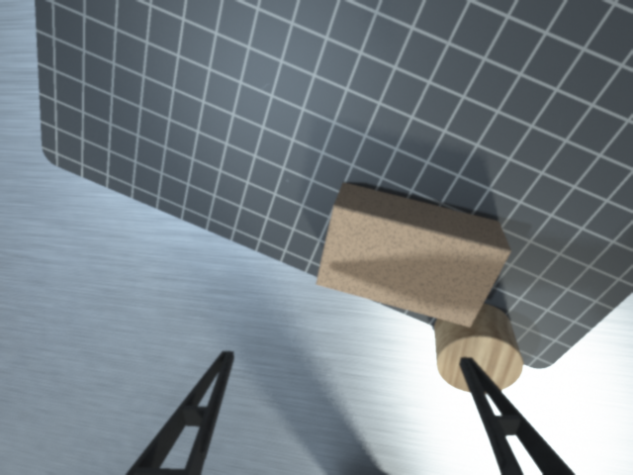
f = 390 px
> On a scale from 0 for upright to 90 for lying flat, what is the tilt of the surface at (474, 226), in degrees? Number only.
0
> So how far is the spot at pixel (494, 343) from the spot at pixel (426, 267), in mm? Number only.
65
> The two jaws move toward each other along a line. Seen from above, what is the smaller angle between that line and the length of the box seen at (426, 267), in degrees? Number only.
10
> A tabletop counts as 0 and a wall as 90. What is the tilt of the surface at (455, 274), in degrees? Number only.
0
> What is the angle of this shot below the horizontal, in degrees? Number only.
58
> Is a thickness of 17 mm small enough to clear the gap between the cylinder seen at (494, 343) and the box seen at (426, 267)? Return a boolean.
False
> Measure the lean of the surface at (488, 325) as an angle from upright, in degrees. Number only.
0
